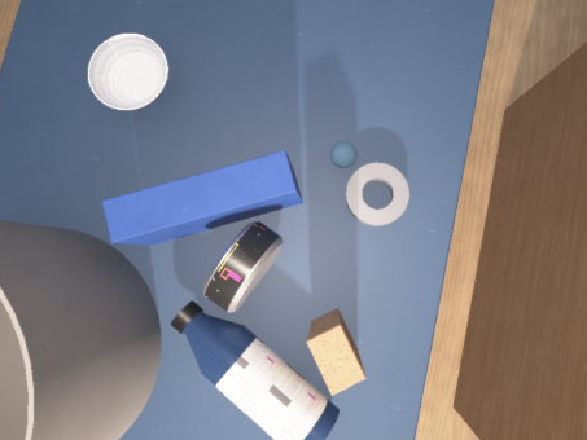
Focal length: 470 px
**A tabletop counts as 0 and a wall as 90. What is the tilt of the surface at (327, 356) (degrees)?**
0 degrees

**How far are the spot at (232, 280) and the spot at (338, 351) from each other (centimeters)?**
10.9 centimetres

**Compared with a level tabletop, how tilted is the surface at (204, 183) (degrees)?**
0 degrees

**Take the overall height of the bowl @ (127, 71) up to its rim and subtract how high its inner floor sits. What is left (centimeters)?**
2.7 centimetres

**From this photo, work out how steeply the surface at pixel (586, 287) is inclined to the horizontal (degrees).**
90 degrees

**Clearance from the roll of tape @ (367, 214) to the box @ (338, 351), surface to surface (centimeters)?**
9.0 centimetres

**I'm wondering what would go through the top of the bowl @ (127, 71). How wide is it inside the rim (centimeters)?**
7.8 centimetres

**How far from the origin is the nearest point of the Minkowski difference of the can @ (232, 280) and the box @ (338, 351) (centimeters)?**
6.5 centimetres

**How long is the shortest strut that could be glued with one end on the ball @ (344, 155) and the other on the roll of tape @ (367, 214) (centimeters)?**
0.8 centimetres

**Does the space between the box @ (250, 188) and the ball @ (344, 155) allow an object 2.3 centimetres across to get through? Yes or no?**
yes

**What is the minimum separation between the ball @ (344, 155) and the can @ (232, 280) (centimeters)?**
9.3 centimetres

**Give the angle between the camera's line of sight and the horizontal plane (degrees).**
84 degrees

